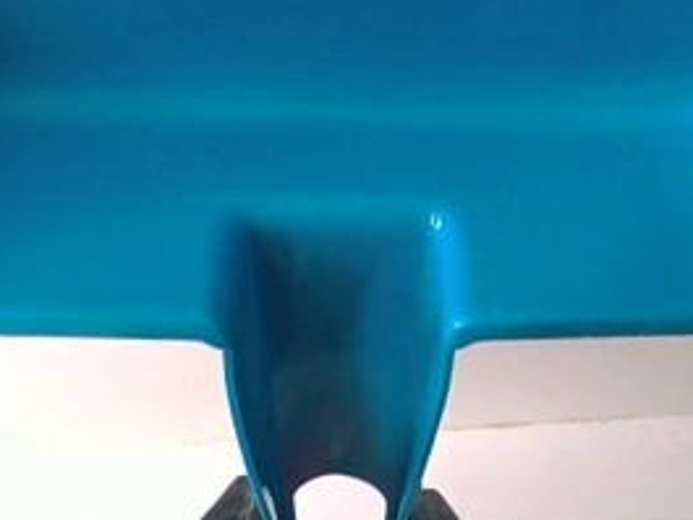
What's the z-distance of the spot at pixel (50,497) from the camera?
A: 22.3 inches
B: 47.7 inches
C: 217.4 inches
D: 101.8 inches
A
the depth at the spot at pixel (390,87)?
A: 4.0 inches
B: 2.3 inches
A
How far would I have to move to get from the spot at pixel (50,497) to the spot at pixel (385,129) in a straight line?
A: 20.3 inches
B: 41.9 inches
A
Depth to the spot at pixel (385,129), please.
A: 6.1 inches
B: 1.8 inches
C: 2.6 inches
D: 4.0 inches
D
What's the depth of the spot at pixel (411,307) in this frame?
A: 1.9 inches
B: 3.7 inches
B
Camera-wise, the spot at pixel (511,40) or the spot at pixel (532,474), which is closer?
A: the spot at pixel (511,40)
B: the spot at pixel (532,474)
A
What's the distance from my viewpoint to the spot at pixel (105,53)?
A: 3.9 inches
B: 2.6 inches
A
